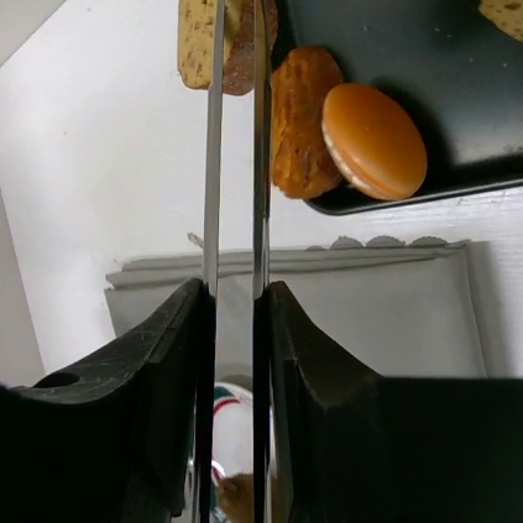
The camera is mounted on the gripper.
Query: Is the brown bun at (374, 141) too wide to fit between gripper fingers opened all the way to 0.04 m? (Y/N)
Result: Y
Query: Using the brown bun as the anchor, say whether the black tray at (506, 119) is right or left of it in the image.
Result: right
